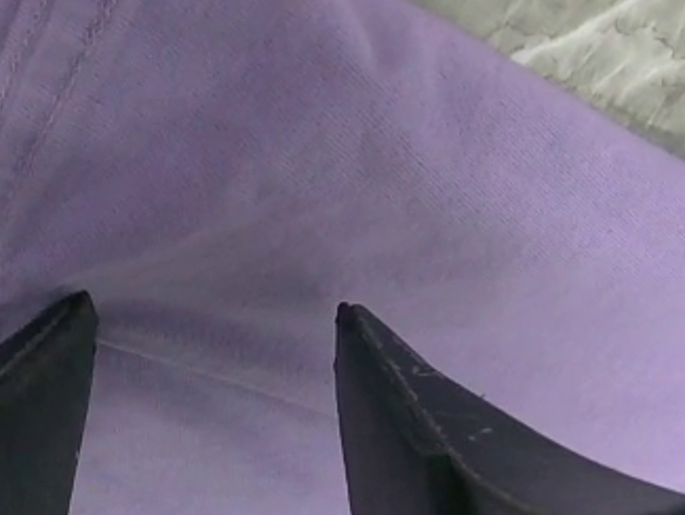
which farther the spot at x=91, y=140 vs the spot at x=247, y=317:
spot at x=247, y=317
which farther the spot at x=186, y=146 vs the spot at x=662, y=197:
spot at x=662, y=197
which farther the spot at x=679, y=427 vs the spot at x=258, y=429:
spot at x=679, y=427
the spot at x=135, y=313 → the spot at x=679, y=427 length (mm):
140
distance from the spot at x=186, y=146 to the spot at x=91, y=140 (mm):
16
